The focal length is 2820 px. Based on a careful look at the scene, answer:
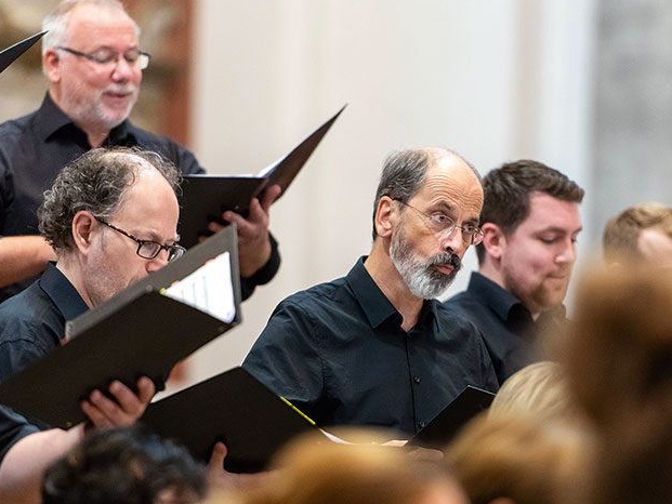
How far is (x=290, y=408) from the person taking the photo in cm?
550

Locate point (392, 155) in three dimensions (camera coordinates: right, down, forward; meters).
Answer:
(0.16, -0.28, 8.08)

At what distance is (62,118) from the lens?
8311 millimetres

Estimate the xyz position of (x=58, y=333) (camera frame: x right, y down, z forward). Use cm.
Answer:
(-60, 18, 609)

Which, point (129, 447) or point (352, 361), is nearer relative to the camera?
point (129, 447)

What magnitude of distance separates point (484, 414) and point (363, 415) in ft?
3.64

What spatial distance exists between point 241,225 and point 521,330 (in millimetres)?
1503

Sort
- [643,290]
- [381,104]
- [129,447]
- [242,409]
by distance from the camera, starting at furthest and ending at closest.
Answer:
[381,104]
[242,409]
[129,447]
[643,290]

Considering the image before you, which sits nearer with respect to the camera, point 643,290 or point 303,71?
point 643,290

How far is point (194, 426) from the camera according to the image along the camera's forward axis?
5.47m

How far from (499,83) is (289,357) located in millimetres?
6482

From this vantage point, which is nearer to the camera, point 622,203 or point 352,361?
point 352,361

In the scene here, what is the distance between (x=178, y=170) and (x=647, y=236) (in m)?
2.59

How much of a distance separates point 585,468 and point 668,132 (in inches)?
430

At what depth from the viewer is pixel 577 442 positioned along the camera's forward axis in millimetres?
3486

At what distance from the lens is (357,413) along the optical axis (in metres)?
6.99

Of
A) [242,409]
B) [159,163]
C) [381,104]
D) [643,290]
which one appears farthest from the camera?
[381,104]

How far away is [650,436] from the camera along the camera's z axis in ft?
9.28

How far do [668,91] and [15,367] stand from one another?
325 inches

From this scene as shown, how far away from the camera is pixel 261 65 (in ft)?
41.9

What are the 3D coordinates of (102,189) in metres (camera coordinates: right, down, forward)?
(-0.54, -0.14, 6.50)

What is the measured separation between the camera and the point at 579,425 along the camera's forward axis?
318cm

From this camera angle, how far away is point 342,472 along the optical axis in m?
2.84
